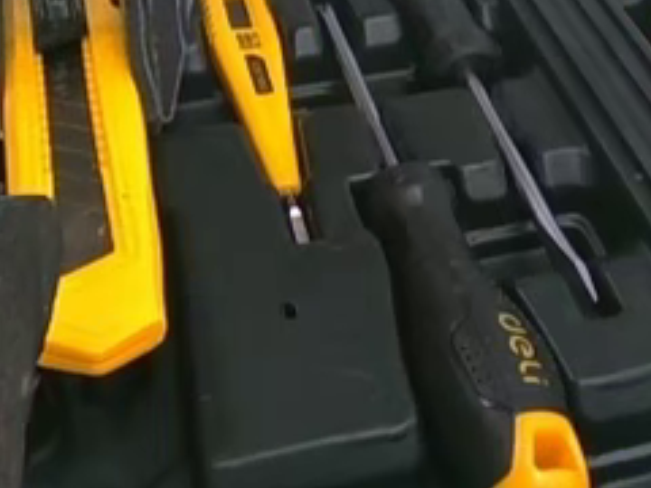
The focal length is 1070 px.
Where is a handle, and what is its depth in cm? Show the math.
Position in the image: (486, 375)
Edge pixels: (414, 373), (541, 334)
Apparent size = √((541 - 414)² + (373 - 334)²) = 133 px
Physical size ≈ 2.5 cm
Distance from the camera = focal length · physical size / apparent size = 1070 · 2.5 / 133 = 20.1 cm
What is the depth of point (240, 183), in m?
0.233
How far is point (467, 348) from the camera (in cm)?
19.4
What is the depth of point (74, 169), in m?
0.214
